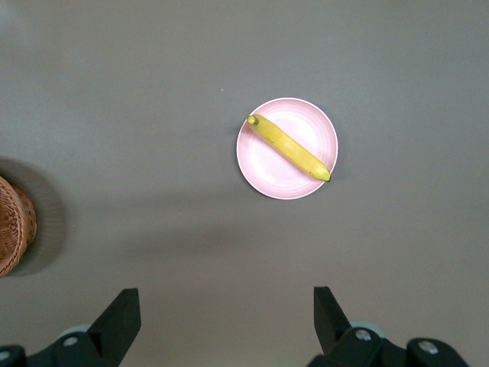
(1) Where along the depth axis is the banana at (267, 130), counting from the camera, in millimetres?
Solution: 545
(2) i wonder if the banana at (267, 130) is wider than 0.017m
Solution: yes
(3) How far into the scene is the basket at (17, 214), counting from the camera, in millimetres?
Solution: 561
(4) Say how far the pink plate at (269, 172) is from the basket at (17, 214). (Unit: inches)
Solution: 19.4
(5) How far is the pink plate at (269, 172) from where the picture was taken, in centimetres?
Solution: 60.1
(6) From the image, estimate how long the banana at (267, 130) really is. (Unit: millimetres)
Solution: 191
